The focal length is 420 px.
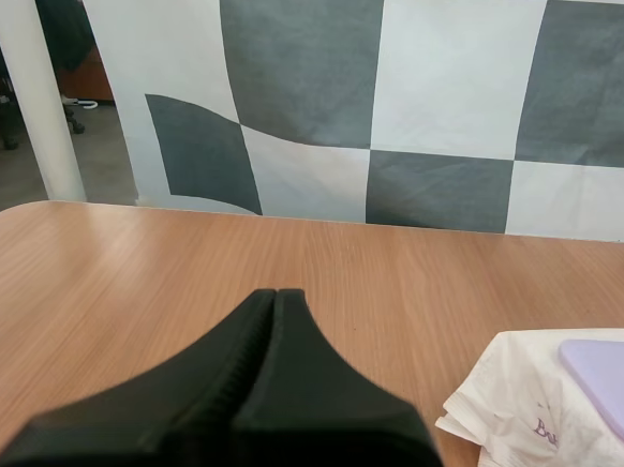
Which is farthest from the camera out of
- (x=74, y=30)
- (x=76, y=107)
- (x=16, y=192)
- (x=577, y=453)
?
(x=76, y=107)

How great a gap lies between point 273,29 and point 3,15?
24.5 cm

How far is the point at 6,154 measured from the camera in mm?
2355

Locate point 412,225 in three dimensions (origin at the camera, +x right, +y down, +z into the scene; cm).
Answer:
(11.2, -0.9, 46.0)

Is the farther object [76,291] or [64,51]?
[64,51]

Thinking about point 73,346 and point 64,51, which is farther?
point 64,51

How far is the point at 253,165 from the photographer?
0.47 m

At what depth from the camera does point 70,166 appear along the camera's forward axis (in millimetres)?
472

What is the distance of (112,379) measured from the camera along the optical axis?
0.27 meters

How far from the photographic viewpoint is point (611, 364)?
0.625 feet

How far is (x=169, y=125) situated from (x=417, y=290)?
320 millimetres

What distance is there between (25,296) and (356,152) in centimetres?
32.1

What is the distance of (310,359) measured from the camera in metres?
0.08

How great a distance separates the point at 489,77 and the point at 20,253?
473 mm

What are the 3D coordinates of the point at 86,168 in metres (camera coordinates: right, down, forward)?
(-1.214, -0.351, 2.281)

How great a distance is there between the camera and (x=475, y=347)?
304 millimetres

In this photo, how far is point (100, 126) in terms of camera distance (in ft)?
9.41

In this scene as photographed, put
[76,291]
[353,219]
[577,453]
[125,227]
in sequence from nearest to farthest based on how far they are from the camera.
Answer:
[577,453] < [76,291] < [125,227] < [353,219]

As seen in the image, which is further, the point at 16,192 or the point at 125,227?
the point at 16,192

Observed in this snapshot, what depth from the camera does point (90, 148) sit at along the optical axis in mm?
2532

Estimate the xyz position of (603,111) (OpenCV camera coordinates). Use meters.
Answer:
(0.299, -0.125, 0.410)

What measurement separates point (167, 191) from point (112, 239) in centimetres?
12.0

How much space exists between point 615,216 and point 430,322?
0.28 metres
